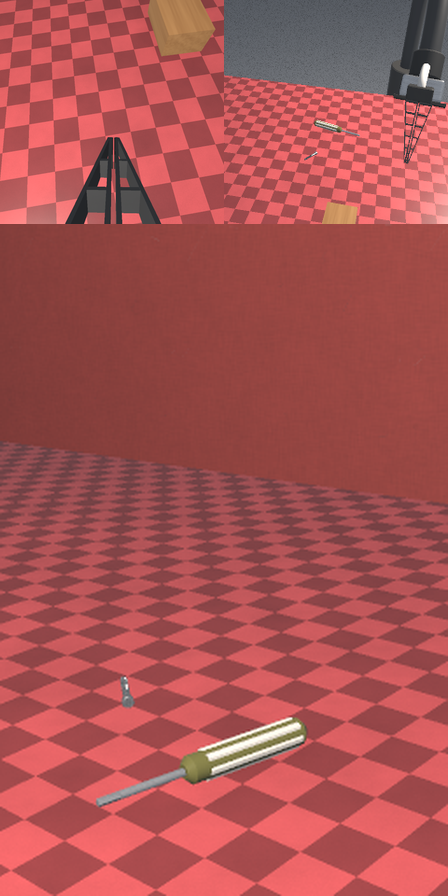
Input: Give the depth of the spot at pixel [85, 47] relative to the camera. Measure in cm.
Output: 20.8
Input: Looking at this photo, what's the depth of the spot at pixel [0, 67]? Measure in cm.
Output: 20.0
Input: How far does the block located at [180, 25] lie from the point of view of this shot? Measure in cm.
Output: 17.5
Input: What's the camera depth reading for the spot at pixel [216, 77]? Measure in cm.
Output: 18.6
Input: Camera distance of the spot at pixel [52, 106]? Measure in cm.
Output: 17.8
Input: I need to know which of the spot at pixel [216, 157] and the spot at pixel [93, 89] is farther from the camera.
Output: spot at pixel [93, 89]
Input: Is it more than 9 cm from the camera to the spot at pixel [124, 21]?
Output: Yep.
